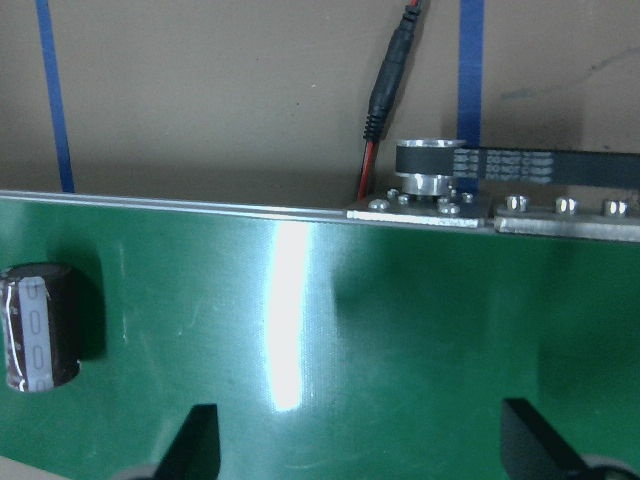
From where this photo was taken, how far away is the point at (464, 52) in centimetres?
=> 20.3 cm
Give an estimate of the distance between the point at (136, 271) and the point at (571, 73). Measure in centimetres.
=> 20.4 cm
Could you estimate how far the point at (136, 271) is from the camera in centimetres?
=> 20.4 cm
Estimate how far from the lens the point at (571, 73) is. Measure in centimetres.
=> 19.2 cm
